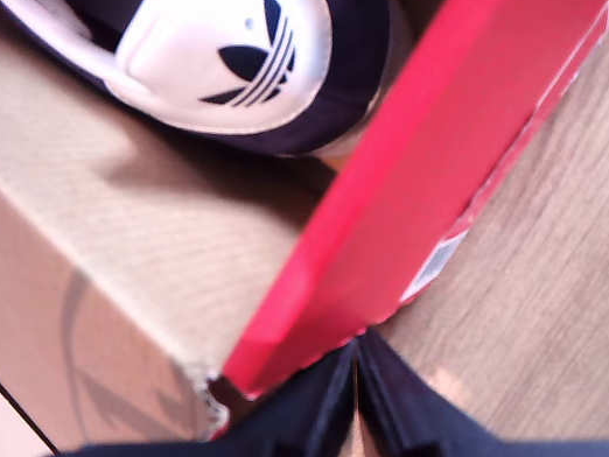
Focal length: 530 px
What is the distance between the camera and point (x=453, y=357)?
18.4 cm

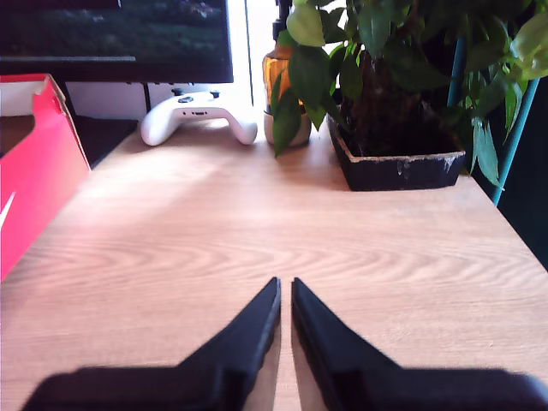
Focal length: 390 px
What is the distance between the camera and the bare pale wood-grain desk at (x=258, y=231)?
37.3 cm

